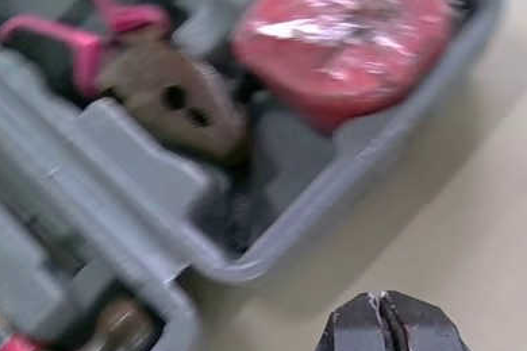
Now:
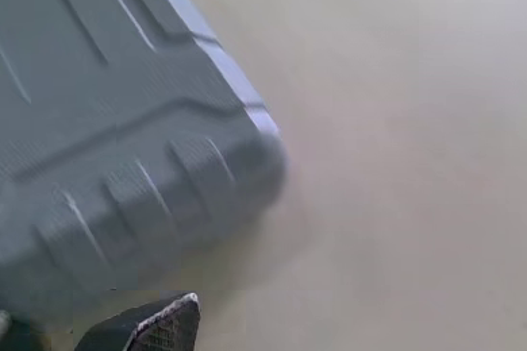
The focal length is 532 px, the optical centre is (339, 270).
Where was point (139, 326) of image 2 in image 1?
on the gripper
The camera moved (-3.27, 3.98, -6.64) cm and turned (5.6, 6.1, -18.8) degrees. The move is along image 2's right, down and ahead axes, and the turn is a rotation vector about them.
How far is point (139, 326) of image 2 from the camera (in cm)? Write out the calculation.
In image 1: it moves with the camera, so can't triangulate
Depth by eye ~ 7.5 cm
